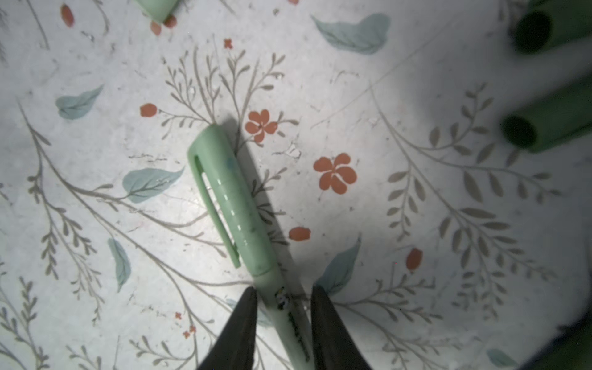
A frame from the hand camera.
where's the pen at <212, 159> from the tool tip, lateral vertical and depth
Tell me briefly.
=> Roughly 29 mm left, 59 mm up and 12 mm forward.
